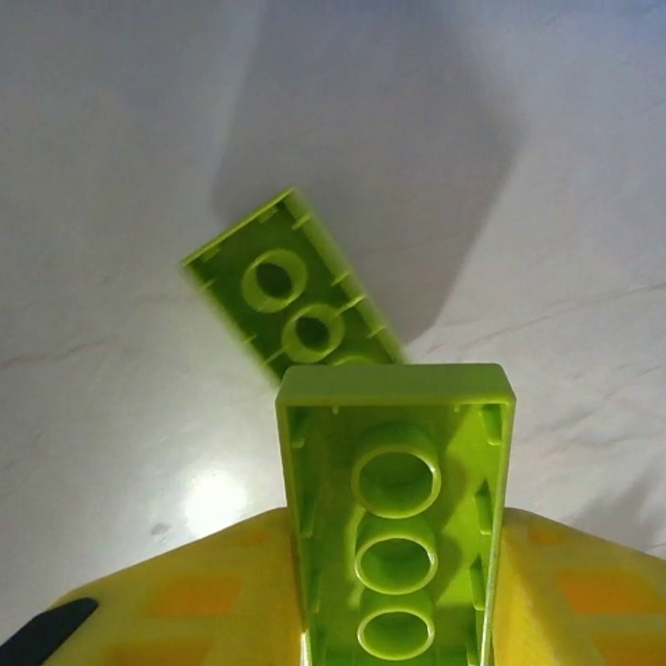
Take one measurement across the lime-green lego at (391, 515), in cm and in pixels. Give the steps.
Real size ≈ 3.0 cm
Edges: (292, 515), (501, 515)
Apparent size = 501 - 292 = 209 px
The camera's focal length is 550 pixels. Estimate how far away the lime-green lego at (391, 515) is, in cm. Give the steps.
Depth = focal length × real size / apparent size = 550 × 3.0 / 209 = 7.9 cm
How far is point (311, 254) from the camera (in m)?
0.132
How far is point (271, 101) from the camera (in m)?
0.139
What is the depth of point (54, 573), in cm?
16.0
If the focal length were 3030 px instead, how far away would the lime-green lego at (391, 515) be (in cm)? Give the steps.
Depth = focal length × real size / apparent size = 3030 × 3.0 / 209 = 43.5 cm
